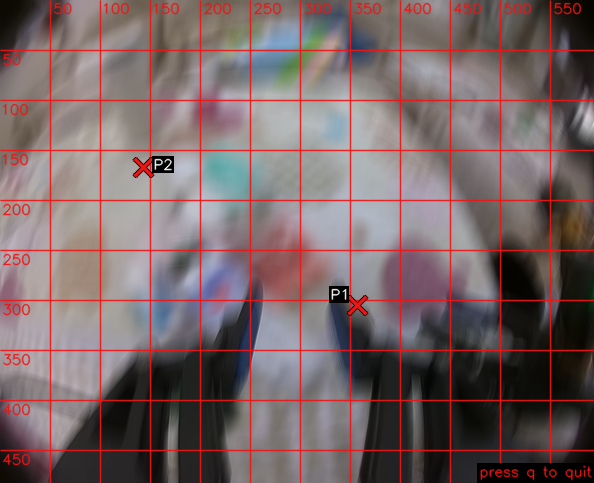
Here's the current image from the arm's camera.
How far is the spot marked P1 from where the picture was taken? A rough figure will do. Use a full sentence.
The depth of the spot marked P1 is 20 centimetres.

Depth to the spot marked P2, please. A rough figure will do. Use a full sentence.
From the lens, the spot marked P2 is about 25 centimetres away.

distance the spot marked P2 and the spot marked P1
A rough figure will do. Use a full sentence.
The spot marked P2 and the spot marked P1 are 31 centimetres apart.

